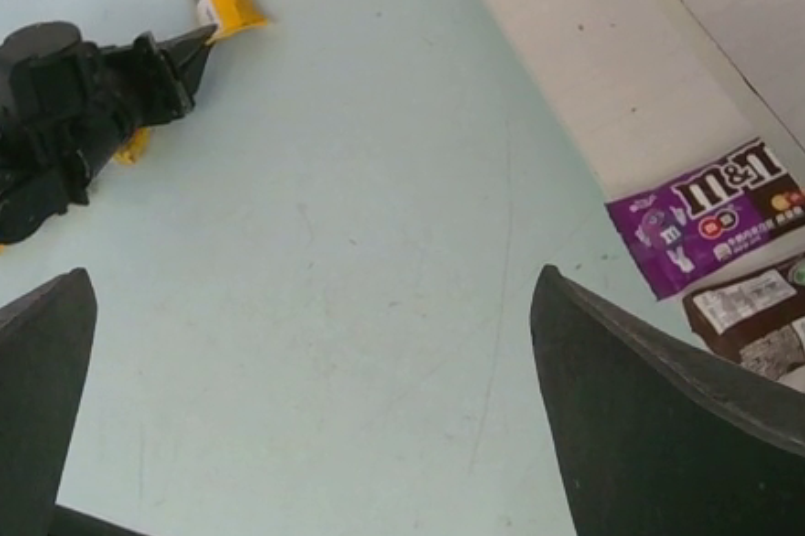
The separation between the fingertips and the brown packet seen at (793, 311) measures 0.349 meters.
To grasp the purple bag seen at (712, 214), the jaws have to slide right.
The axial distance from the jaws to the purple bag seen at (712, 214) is 0.186 meters.
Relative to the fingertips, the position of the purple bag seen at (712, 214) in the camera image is higher.
